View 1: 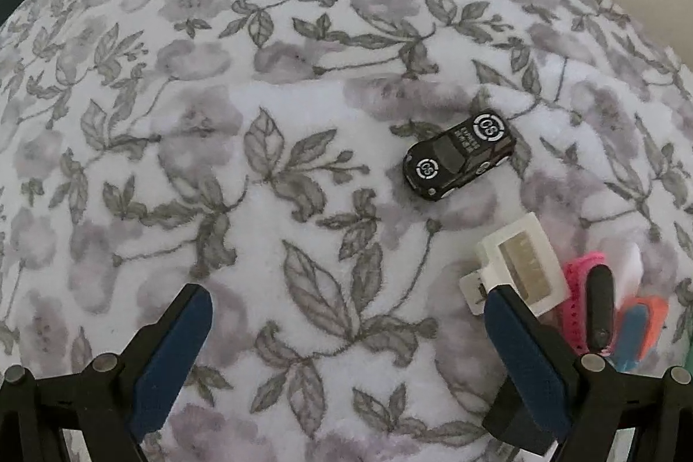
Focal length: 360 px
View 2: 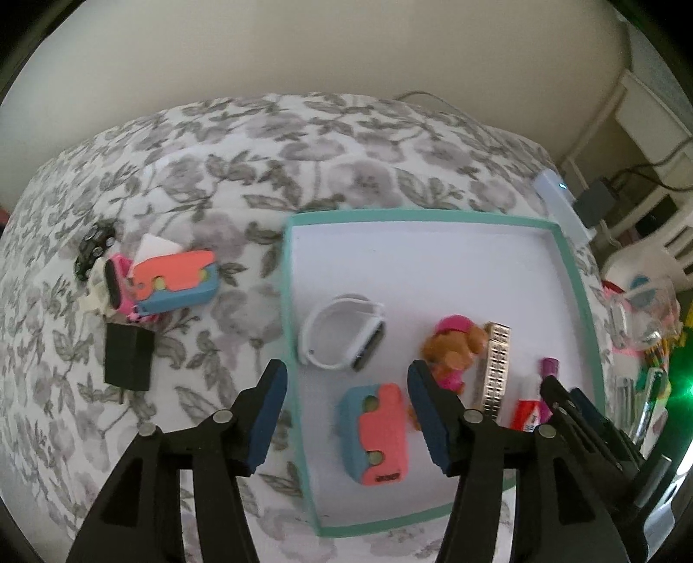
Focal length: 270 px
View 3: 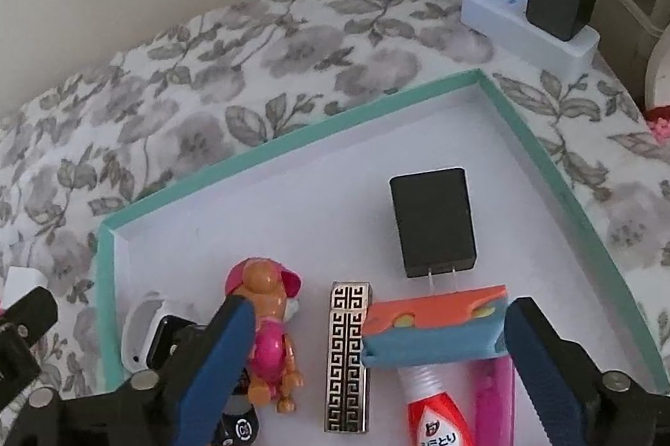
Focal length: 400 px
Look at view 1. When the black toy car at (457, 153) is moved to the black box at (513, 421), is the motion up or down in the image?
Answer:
down
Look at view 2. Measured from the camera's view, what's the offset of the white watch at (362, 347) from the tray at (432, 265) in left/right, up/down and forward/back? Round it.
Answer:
6 centimetres to the left; 6 centimetres down; 6 centimetres back
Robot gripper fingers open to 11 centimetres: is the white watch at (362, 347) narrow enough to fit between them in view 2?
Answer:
yes
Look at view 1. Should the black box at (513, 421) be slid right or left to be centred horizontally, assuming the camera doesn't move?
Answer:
left
